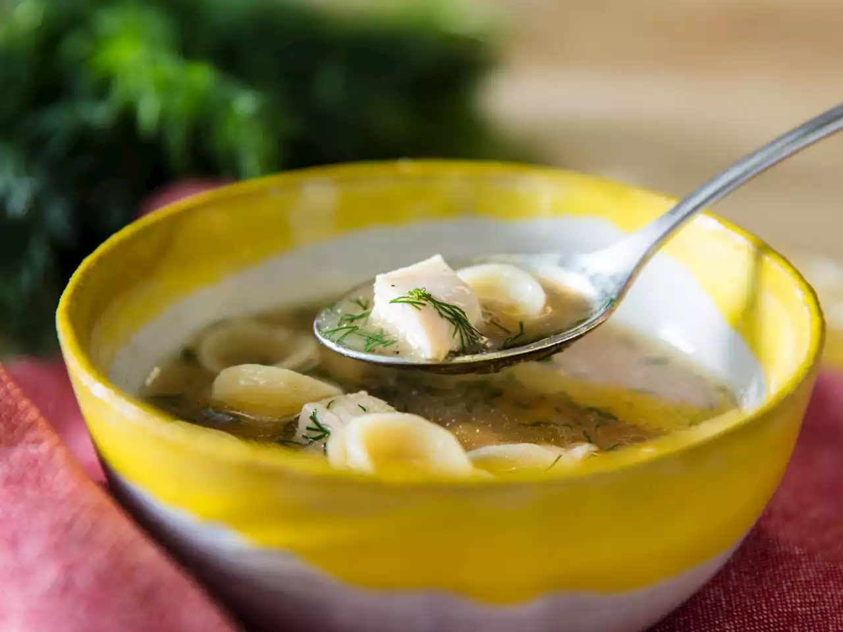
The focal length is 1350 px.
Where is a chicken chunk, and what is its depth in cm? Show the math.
Location: (424, 313)
Opposite edges: (374, 282), (473, 334)
Size in pixels = √((473 - 374)² + (334 - 282)²) = 112 px
Actual size ≈ 2.5 cm
Distance = focal length × actual size / size in pixels = 1350 × 2.5 / 112 = 30.1 cm
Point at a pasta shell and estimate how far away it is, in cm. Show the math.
Location: (402, 445)
Opposite edges: (343, 436), (466, 455)
Size in pixels = √((466 - 343)² + (455 - 436)²) = 124 px
Actual size ≈ 2.3 cm
Distance = focal length × actual size / size in pixels = 1350 × 2.3 / 124 = 25.0 cm
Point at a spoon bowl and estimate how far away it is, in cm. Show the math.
Location: (498, 357)
Opposite edges: (321, 342), (614, 301)
Size in pixels = √((614 - 321)² + (342 - 301)²) = 296 px
Actual size ≈ 6.7 cm
Distance = focal length × actual size / size in pixels = 1350 × 6.7 / 296 = 30.6 cm
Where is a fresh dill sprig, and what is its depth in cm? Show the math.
Location: (445, 313)
Opposite edges: (408, 291), (481, 340)
Size in pixels = √((481 - 408)² + (340 - 291)²) = 88 px
Actual size ≈ 1.9 cm
Distance = focal length × actual size / size in pixels = 1350 × 1.9 / 88 = 29.1 cm
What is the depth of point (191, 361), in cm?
30.9
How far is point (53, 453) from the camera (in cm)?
24.9
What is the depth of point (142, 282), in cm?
29.7
